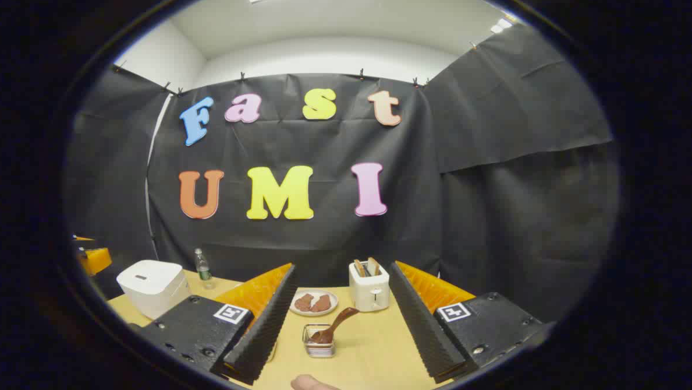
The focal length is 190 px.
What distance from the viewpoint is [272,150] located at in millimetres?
932

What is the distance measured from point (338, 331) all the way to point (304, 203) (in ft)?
2.26

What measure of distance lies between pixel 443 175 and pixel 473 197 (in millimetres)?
269

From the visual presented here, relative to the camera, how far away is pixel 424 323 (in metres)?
0.07

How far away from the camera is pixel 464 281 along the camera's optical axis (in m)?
0.71

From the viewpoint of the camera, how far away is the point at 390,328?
42.7cm

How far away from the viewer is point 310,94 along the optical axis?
99.8 cm

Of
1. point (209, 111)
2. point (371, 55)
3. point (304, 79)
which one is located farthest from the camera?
point (371, 55)

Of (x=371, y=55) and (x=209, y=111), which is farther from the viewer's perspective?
(x=371, y=55)

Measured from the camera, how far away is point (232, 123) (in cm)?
88.8

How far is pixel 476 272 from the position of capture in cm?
65.0

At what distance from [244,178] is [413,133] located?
103.2 centimetres

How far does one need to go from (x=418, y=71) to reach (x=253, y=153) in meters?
1.55

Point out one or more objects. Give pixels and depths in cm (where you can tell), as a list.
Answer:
- white toaster [370,290]: 52.8 cm
- chopstick holder [319,341]
- plate [313,303]: 60.8 cm

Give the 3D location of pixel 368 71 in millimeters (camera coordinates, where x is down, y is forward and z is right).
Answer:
(-1094, 1139, 183)

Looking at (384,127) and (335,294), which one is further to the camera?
(384,127)

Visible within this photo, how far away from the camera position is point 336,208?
0.93 m

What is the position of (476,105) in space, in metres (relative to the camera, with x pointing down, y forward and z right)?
(-0.513, 0.655, 0.673)
